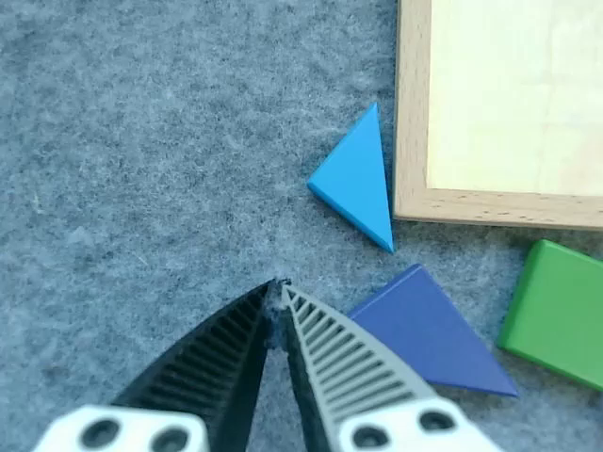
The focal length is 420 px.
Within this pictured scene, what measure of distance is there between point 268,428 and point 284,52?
0.393 feet

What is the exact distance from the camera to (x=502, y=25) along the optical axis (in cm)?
13.7

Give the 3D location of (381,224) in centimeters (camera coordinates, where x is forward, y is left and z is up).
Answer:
(12.5, -2.3, 0.0)

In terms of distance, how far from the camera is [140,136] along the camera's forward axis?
0.468 feet

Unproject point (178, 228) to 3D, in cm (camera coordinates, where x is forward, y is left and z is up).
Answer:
(13.9, 4.0, -0.1)

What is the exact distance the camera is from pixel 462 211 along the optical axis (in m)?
0.125

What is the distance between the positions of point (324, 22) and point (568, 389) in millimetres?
137

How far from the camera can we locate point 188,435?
0.071m

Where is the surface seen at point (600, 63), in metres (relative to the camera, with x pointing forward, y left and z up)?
(0.133, -0.094, 0.051)

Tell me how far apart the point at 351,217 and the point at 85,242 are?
0.087m

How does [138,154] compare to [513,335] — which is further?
[138,154]

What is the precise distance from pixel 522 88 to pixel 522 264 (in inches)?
2.17

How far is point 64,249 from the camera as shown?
0.140 meters

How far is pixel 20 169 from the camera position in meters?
0.145

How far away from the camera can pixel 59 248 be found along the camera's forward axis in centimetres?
14.0

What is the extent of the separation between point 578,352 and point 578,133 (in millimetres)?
65

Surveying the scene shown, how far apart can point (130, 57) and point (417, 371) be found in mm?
136

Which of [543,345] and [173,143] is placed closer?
[543,345]

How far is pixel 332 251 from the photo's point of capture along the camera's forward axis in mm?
134

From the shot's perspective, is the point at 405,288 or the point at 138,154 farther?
the point at 138,154

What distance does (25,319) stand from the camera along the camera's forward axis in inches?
5.42
